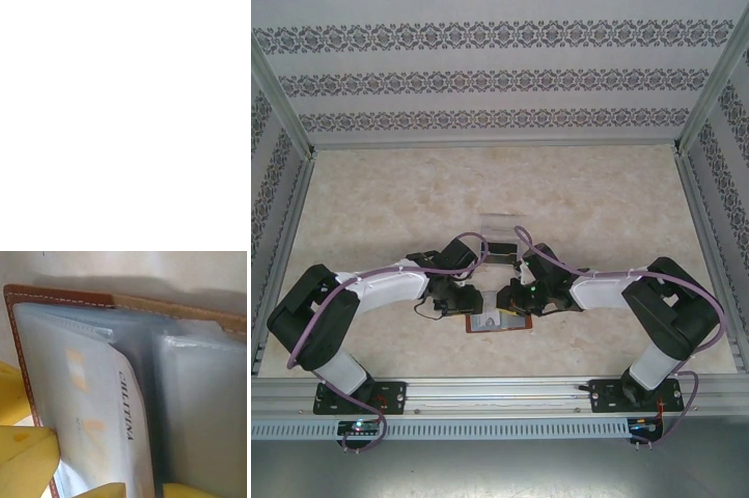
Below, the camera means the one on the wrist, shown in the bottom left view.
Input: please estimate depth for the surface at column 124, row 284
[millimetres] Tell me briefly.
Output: Around 94 millimeters.
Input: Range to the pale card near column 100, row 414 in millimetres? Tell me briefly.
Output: Somewhere near 98 millimeters.
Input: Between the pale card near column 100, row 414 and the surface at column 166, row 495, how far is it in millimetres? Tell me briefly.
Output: Roughly 28 millimeters in a straight line.
